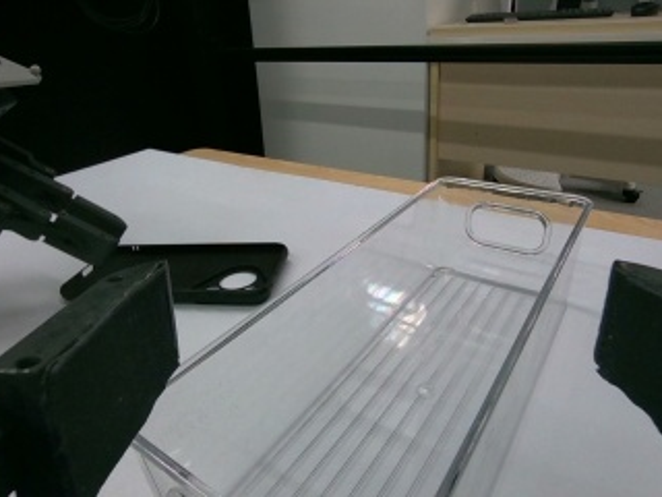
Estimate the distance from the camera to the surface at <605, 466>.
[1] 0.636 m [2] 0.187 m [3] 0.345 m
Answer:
2
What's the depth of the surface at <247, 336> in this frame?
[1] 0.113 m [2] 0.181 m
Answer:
2
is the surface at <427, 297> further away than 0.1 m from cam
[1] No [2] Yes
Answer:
2
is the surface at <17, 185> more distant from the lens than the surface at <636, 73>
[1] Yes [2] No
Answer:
2
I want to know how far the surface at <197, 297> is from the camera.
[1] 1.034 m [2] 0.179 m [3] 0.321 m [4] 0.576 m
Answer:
3
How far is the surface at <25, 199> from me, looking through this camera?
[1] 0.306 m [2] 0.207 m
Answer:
1
